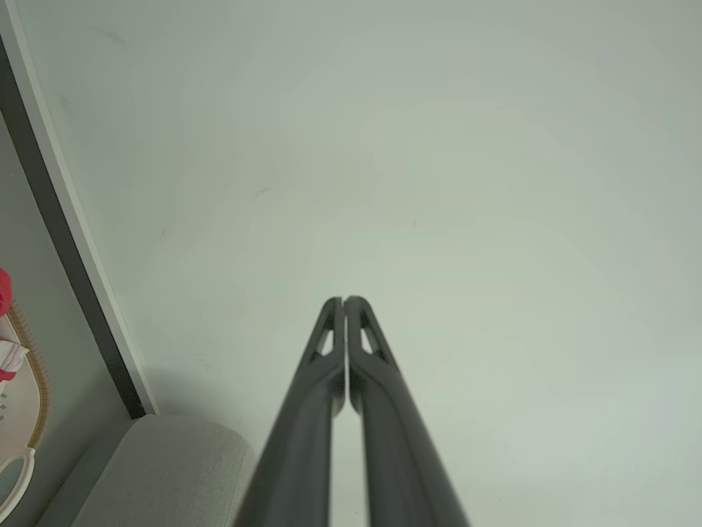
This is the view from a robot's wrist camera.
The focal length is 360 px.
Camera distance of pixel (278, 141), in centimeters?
It's roughly 52.1 cm from the lens.
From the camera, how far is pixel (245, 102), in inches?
19.5 in or so.
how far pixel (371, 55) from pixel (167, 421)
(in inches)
Somewhere around 28.1 in.
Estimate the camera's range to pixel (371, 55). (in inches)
The depth is 18.6 in.
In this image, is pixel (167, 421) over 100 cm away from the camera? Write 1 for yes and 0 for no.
0
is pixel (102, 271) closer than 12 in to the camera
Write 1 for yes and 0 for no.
0
